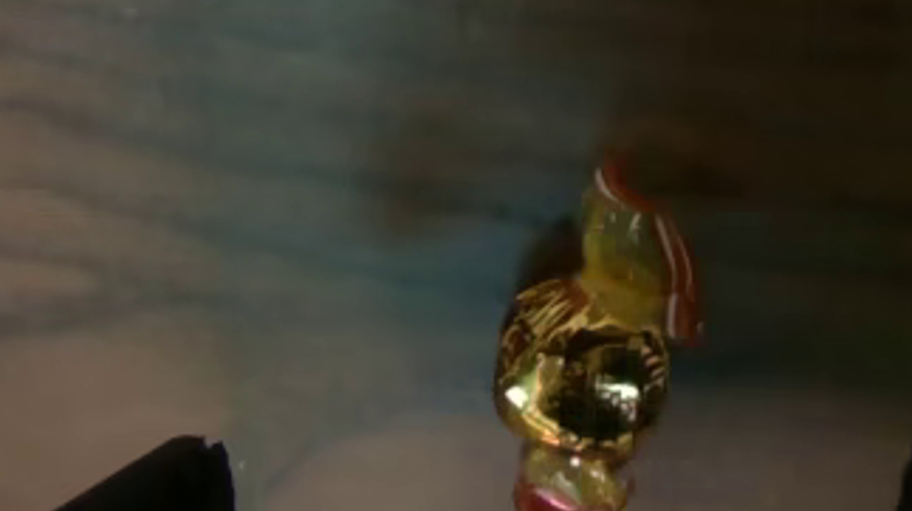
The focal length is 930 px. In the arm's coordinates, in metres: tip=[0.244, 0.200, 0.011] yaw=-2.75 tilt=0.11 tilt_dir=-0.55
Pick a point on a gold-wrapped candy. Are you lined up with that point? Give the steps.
Gold-wrapped candy: at (583, 357)
Spot straight below the gripper: (588, 369)
Offset right in the image ~ -0.001 m
Offset up in the image ~ 0.002 m
Image right, in the arm's axes = (cos(yaw), sin(yaw)) = (cos(-2.75), sin(-2.75)) = (-0.924, -0.382)
Image up, in the arm's axes = (-sin(yaw), cos(yaw)) = (0.382, -0.924)
Move = offset right * image right + offset up * image up = -0.001 * (-0.924, -0.382) + 0.002 * (0.382, -0.924) = (0.002, -0.001) m
New position = tip + move = (0.244, 0.200) + (0.002, -0.001) = (0.246, 0.199) m
Distance to move = sqrt(0.002**2 + (-0.001)**2) = 0.002 m
Lined up (within 0.02 m)? 0.002 < 0.02, so yes
